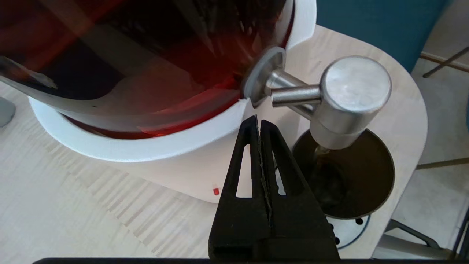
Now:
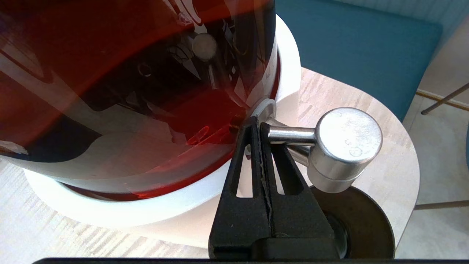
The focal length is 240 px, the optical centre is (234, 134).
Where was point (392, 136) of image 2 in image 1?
[402, 90]
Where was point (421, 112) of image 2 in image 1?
[423, 75]
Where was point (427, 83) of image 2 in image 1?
[431, 46]
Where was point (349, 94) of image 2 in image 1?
[358, 49]
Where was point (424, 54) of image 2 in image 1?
[433, 11]
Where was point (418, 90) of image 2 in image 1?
[422, 53]
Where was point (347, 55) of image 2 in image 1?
[352, 14]
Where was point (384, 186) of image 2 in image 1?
[393, 139]
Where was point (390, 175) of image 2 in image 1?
[398, 128]
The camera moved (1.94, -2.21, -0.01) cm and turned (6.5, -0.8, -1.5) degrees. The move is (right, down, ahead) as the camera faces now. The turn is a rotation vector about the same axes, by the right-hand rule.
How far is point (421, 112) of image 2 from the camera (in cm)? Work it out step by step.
Match in image 1: (423, 75)
Lens distortion: small
Corrected for the turn = (423, 75) rotated by (-6.5, 0.8, 1.5) degrees = (426, 108)
Shift in x = 426 - 421 = 5 px, too small to triangulate
Estimated depth ~ 115.6 cm
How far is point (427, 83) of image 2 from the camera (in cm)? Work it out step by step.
Match in image 1: (431, 46)
Lens distortion: small
Corrected for the turn = (431, 46) rotated by (-6.5, 0.8, 1.5) degrees = (432, 80)
Shift in x = 432 - 427 = 5 px, too small to triangulate
Estimated depth ~ 110.4 cm
